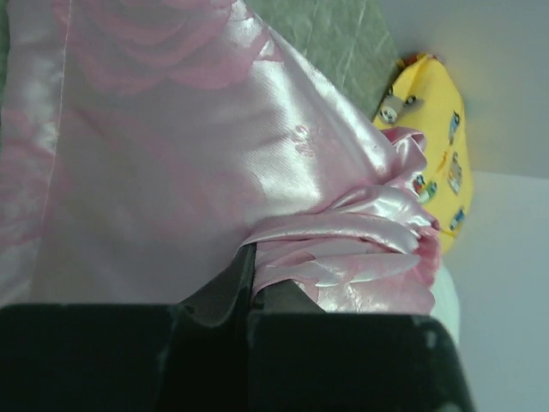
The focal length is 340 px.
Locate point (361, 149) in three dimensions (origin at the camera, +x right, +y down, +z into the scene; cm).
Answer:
(4.6, -3.1, 17.6)

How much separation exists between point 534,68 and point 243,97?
0.579 metres

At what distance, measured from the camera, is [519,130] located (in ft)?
2.230

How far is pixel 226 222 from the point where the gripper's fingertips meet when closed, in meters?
0.031

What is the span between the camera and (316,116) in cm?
17.0

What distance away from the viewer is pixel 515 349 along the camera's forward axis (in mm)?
750

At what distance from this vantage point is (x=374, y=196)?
0.534ft

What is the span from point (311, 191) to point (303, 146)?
0.076ft

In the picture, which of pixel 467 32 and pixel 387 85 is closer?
pixel 467 32

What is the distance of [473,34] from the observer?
506 mm

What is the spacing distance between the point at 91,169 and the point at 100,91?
48mm

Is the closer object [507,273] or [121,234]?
[121,234]

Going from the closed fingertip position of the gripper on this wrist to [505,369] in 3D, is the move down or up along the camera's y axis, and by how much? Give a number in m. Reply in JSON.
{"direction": "down", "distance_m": 0.346}

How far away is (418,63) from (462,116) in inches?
6.01

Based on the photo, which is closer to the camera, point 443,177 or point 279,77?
point 279,77

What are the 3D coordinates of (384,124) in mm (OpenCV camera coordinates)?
(192, -145, 576)

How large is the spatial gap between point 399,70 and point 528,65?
195 millimetres

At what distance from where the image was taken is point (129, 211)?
0.197 m

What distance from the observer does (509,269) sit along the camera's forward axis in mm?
803

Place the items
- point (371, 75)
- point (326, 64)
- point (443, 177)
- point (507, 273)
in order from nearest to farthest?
1. point (326, 64)
2. point (371, 75)
3. point (443, 177)
4. point (507, 273)

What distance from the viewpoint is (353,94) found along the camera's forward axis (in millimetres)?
515

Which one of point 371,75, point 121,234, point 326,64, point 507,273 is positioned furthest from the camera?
point 507,273

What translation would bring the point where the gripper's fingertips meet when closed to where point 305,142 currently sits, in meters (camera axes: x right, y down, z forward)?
(0.022, -0.050, 0.018)

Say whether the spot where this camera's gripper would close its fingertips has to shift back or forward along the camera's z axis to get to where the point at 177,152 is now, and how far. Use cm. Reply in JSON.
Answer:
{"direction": "forward", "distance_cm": 3.4}

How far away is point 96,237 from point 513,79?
669 millimetres

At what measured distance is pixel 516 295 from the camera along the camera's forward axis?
2.558 feet

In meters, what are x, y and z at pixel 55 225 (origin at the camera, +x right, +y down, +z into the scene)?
(-0.143, 0.011, 0.219)
